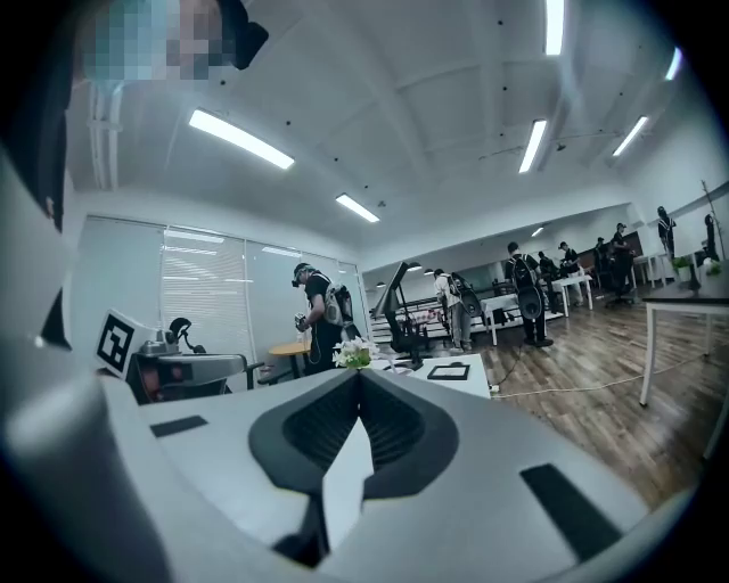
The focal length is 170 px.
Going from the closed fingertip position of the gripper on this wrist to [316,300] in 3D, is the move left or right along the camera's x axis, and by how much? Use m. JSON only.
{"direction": "left", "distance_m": 0.396}

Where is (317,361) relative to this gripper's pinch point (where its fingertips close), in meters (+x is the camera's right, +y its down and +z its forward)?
(-0.393, 0.567, 1.265)

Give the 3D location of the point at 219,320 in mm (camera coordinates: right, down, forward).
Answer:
(-1875, 414, 1823)

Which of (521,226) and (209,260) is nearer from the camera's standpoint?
(209,260)

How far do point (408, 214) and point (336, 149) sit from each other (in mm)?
2514

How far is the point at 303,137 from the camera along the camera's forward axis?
2.059 metres

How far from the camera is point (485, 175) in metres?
3.161

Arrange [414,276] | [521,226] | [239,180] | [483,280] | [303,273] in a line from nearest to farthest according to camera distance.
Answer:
[303,273]
[239,180]
[521,226]
[483,280]
[414,276]

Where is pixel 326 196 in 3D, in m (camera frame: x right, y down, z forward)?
(-0.837, -2.032, 3.485)

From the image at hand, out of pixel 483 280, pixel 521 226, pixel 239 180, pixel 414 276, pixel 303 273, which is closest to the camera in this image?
pixel 303 273

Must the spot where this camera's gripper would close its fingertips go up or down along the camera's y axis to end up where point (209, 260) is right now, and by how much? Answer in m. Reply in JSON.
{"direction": "up", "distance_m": 0.438}

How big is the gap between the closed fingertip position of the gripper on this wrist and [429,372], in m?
0.665

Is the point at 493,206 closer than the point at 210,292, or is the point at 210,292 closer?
the point at 210,292

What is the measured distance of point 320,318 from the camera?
4.635ft

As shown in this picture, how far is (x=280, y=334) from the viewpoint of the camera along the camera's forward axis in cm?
248.2

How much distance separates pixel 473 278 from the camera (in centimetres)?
437.4

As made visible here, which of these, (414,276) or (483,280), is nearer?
(483,280)

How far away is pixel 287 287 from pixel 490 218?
4.582 metres

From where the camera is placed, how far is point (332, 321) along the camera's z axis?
1411 mm

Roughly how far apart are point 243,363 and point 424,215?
4.721 meters

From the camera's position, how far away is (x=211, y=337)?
5.534 feet

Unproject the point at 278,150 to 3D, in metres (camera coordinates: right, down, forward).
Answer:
(-0.950, -1.526, 1.489)

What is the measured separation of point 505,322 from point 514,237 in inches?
95.91

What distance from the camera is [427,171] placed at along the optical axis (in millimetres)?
3177

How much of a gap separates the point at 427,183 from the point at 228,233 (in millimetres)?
4157

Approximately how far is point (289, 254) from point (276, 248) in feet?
0.964

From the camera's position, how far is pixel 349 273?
444.7 cm
